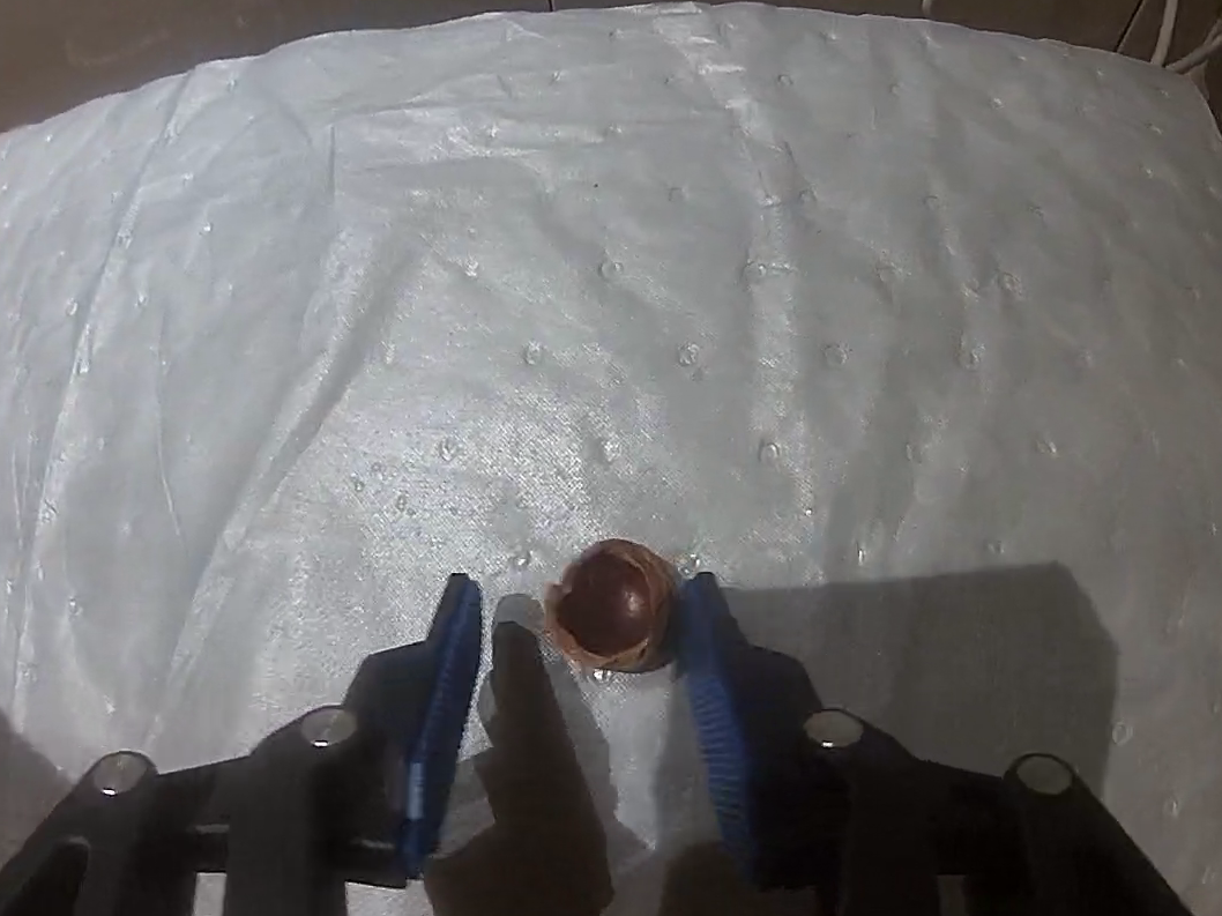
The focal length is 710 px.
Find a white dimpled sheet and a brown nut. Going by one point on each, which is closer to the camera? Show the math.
White dimpled sheet: at (917, 332), depth ~ 15.1 cm
Brown nut: at (610, 608), depth ~ 12.5 cm
Comparison: 12.5 < 15.1
Closer: brown nut
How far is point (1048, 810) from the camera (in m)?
0.058
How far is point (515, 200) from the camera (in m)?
0.174
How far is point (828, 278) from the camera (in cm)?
15.8
